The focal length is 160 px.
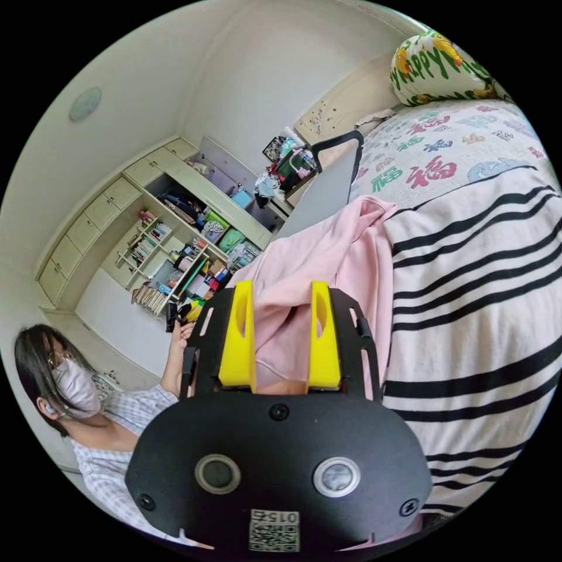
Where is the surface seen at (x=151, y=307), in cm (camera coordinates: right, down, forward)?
(-174.9, 33.4, 181.2)

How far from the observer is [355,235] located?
0.912ft

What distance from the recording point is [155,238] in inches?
89.32

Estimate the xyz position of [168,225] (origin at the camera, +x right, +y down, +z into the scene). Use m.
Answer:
(-1.917, -0.994, 2.332)

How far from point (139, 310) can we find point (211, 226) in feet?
6.094

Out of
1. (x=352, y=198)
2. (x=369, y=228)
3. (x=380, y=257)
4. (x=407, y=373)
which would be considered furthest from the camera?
(x=352, y=198)

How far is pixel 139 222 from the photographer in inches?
85.06

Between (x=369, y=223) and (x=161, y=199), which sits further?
(x=161, y=199)

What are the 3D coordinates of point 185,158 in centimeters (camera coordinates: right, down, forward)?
(-173.0, -226.2, 216.3)

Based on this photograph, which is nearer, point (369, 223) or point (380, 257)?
point (380, 257)

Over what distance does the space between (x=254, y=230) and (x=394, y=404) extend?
9.740ft

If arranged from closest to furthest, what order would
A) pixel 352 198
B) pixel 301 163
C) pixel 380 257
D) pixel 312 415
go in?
pixel 312 415
pixel 380 257
pixel 352 198
pixel 301 163

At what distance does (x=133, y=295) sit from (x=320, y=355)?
266.5 centimetres

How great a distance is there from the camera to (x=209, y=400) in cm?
4.6

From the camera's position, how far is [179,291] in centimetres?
217.3

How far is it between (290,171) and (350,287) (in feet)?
7.297

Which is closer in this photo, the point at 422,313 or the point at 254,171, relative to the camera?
the point at 422,313

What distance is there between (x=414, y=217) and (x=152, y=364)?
10.851ft

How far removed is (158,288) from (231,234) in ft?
4.764

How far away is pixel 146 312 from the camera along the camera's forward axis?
215.8 centimetres

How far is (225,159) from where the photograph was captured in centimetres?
237.2

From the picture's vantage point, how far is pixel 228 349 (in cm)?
7.0

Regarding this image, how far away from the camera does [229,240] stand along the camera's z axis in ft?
8.546
